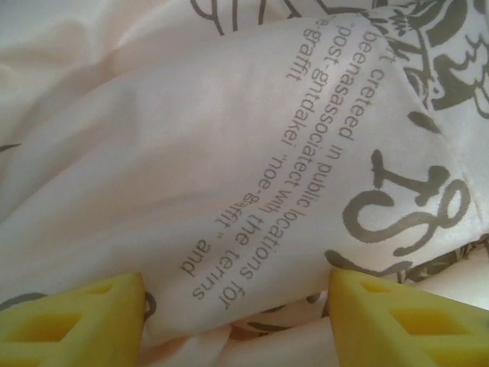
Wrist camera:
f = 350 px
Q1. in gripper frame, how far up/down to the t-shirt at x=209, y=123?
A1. 3.8 cm up.

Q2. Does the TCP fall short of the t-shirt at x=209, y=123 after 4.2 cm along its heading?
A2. No.

